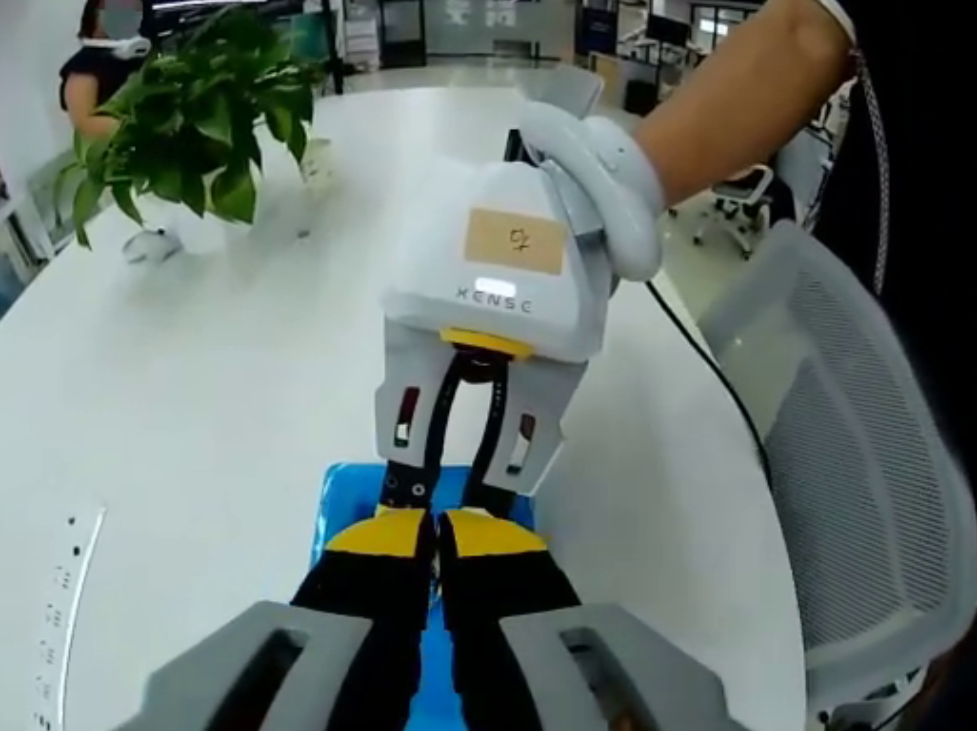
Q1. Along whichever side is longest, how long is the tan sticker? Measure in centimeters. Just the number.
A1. 2.7

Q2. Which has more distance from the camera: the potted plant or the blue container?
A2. potted plant

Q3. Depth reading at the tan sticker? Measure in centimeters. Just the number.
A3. 10.6

